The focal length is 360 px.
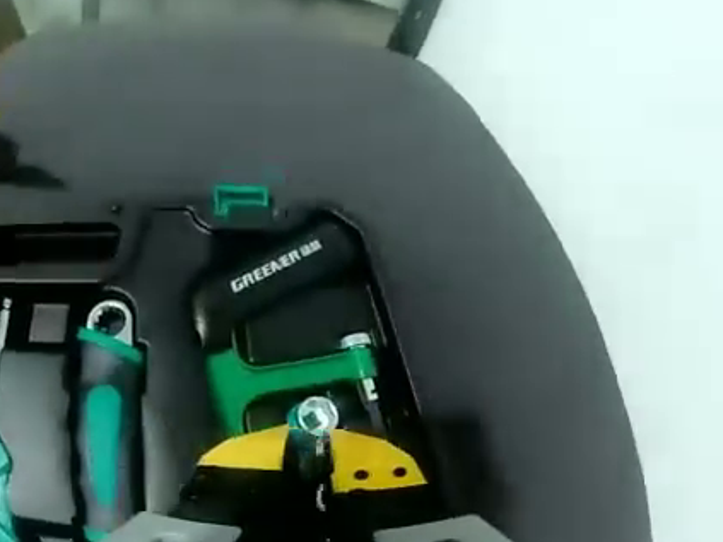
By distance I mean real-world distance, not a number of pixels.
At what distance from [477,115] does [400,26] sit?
272 millimetres

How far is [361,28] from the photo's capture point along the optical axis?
23.12 inches

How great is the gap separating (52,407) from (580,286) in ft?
1.386

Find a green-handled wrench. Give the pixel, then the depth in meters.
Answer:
[110, 402], 0.107 meters

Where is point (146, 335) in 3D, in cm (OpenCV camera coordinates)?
(-8.7, 2.7, 12.8)

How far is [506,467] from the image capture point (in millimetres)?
171

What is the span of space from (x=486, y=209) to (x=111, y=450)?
33.6 centimetres

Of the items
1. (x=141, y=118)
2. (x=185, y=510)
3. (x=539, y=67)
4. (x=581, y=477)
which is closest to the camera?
(x=185, y=510)

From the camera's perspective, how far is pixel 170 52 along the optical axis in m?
0.319

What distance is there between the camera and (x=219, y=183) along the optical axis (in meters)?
0.226

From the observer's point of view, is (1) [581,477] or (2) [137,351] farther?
(1) [581,477]

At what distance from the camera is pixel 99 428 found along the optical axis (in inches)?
3.92

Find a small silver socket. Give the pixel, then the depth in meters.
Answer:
(315, 414), 0.136 meters

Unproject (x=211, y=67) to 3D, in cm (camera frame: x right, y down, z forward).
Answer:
(-15.5, -22.1, 32.1)

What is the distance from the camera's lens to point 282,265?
0.173 meters

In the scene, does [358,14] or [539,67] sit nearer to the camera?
[539,67]

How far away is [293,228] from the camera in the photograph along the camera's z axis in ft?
0.618

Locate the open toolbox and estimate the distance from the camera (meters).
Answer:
(281,221), 0.188 meters

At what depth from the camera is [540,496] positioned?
6.64 inches

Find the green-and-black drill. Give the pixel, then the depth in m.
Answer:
(306, 371), 0.149 m

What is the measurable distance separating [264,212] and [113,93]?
22.7 centimetres
